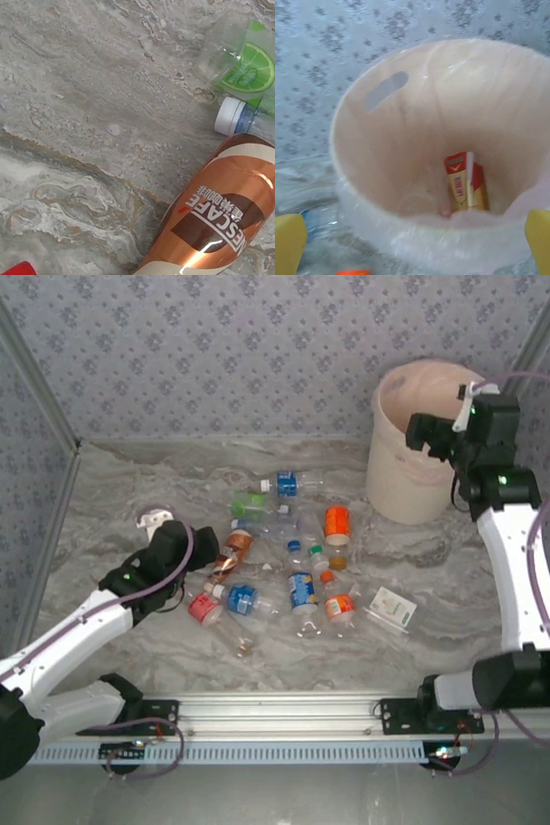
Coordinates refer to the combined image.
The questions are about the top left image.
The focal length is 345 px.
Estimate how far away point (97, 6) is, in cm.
33.2
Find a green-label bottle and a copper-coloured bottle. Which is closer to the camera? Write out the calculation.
Green-label bottle: pixel (269, 69), depth ≈ 28.2 cm
Copper-coloured bottle: pixel (217, 221), depth ≈ 21.4 cm
Comparison: 21.4 < 28.2
Closer to the camera: copper-coloured bottle
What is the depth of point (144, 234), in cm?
25.5
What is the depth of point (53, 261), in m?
0.233
